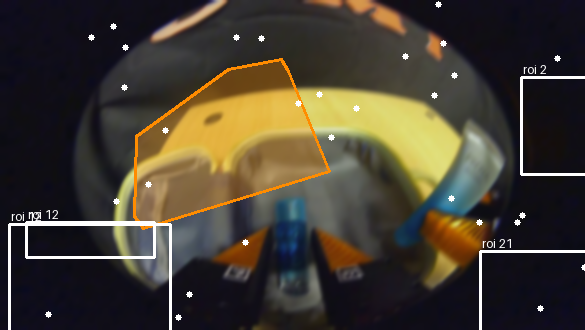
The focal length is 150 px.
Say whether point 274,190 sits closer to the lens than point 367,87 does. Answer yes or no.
Yes.

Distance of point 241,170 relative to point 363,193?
Approximately 179 mm.

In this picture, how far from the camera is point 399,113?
Approximately 415 mm.

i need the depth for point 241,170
Approximately 188 mm.

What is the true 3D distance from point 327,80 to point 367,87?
Approximately 184 mm.

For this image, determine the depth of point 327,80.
Approximately 412 mm.

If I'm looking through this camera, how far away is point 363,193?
Approximately 195 mm.

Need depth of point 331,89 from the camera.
Approximately 451 mm.

